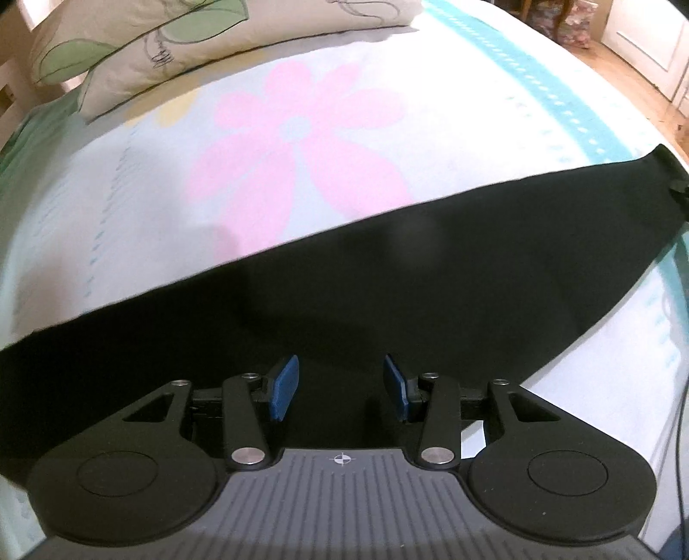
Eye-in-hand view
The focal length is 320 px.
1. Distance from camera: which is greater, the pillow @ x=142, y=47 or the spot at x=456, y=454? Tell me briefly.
My answer is the pillow @ x=142, y=47.
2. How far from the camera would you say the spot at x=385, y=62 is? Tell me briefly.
That's 344 millimetres.
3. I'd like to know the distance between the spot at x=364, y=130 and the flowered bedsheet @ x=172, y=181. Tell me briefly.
Looks like 198 millimetres.
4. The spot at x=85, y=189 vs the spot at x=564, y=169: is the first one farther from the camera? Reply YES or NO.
YES
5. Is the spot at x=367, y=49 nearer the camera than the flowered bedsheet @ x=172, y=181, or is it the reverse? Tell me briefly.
The flowered bedsheet @ x=172, y=181, it seems.
